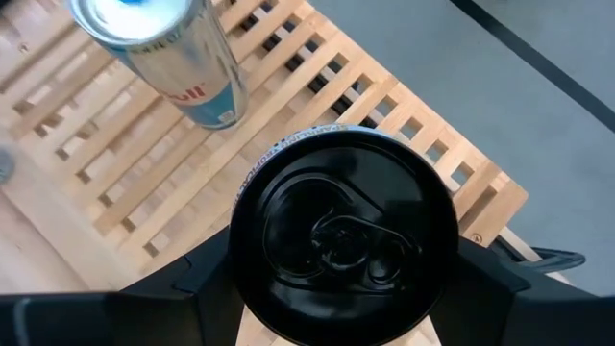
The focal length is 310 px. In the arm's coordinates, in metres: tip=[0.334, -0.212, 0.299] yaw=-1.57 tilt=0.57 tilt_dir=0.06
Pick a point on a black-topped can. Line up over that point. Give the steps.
Black-topped can: pixel (342, 231)
Going straight down, the gripper lands at: (334, 227)
Gap right in the image ≈ 0.001 m
Gap up in the image ≈ -0.003 m
Image right, in the arm's axes = (cos(yaw), sin(yaw)) = (cos(-1.57), sin(-1.57)) = (0.001, -1.000)
Image up, in the arm's axes = (-sin(yaw), cos(yaw)) = (1.000, 0.001)
Move = gap right · image right + gap up · image up = 0.001 · (0.001, -1.000) + (-0.003) · (1.000, 0.001) = (-0.003, -0.001) m
Target = tip + move = (0.334, -0.212) + (-0.003, -0.001) = (0.331, -0.213) m
Length of the move = √((-0.003)² + (-0.001)²) = 0.003 m
Lined up already (within 0.02 m)? 0.003 < 0.02, so yes
